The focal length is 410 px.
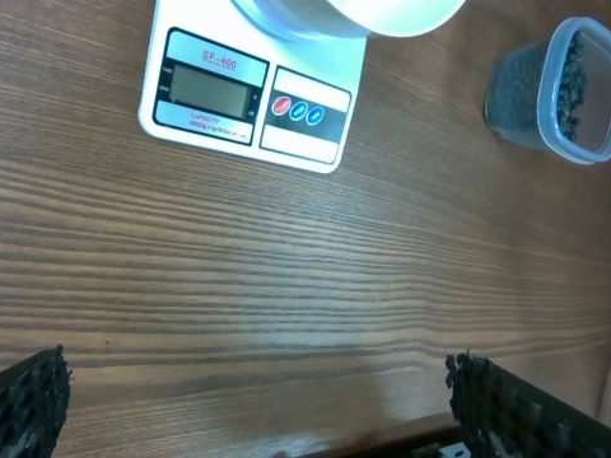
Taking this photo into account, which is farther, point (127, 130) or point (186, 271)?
point (186, 271)

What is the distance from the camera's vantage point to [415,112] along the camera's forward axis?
0.384 metres

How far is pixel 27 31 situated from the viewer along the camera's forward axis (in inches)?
8.02

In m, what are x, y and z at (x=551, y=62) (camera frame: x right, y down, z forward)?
(0.213, -0.144, 0.376)

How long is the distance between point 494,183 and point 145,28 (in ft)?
1.284

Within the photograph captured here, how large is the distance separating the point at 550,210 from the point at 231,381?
468 mm

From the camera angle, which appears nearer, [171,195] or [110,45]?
[110,45]

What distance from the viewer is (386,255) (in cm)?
39.1

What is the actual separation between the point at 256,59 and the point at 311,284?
17.9 cm

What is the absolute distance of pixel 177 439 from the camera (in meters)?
0.294

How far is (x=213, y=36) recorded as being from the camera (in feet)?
0.786

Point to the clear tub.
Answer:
(564, 87)

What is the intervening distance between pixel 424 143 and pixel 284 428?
11.28 inches

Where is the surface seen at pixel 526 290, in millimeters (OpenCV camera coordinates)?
(283, 80, 556)

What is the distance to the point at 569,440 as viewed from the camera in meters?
0.068

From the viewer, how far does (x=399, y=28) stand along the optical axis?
21.9cm

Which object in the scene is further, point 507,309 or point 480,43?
point 507,309

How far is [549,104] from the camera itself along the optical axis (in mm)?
377
